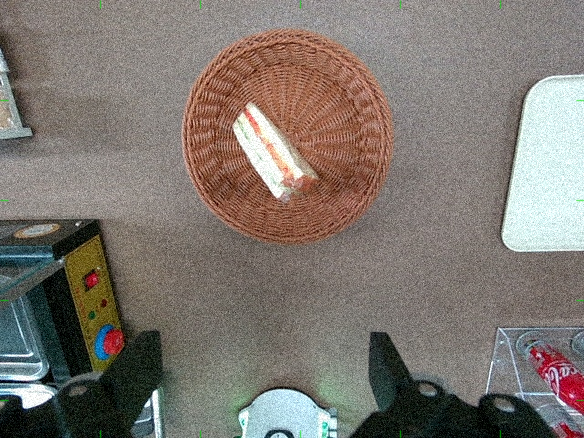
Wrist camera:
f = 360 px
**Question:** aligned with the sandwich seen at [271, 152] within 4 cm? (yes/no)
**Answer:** no

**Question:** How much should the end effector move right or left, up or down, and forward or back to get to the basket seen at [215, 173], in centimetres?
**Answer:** To get to the basket seen at [215, 173]: 10.7 cm to the left, 6.5 cm up and 39.3 cm forward.

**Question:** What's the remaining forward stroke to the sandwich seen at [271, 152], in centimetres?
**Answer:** 30.8 cm or so.

